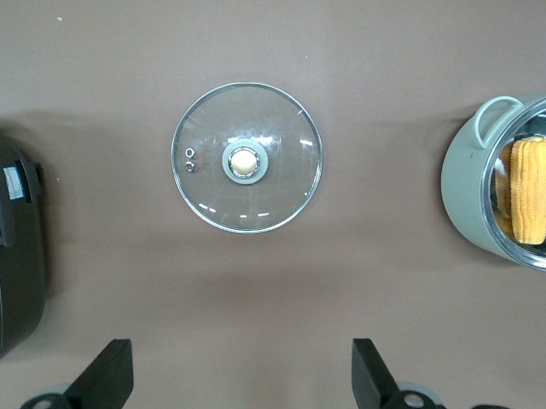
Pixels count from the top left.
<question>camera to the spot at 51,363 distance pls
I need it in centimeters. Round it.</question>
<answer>Looks like 64 cm.</answer>
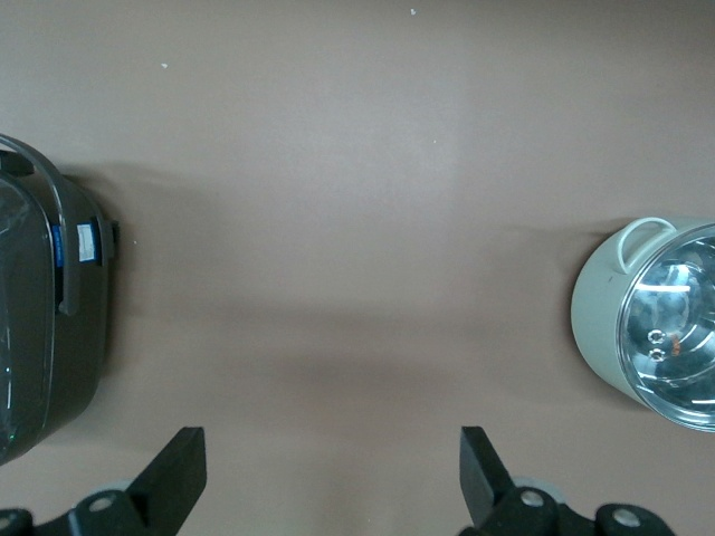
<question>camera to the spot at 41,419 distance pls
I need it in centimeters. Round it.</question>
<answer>Looks like 50 cm.</answer>
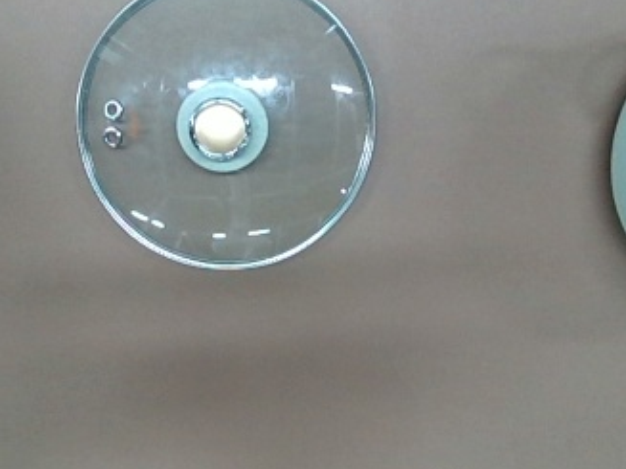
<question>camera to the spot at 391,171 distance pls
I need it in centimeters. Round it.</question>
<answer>Looks like 61 cm.</answer>
